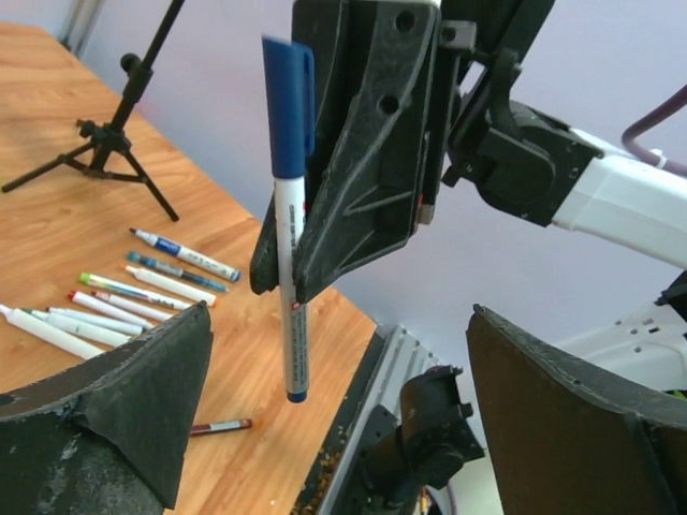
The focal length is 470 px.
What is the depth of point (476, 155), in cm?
27.0
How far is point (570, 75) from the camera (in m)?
0.60
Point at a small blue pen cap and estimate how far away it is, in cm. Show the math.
Pixel: (288, 56)
Edge pixels: (286, 41), (297, 177)
Size in pixels = √((297 - 286)² + (177 - 41)²) = 136 px
Real size ≈ 4.0 cm
Distance = focal length × real size / size in pixels = 470 × 4.0 / 136 = 13.8 cm
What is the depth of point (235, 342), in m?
0.52
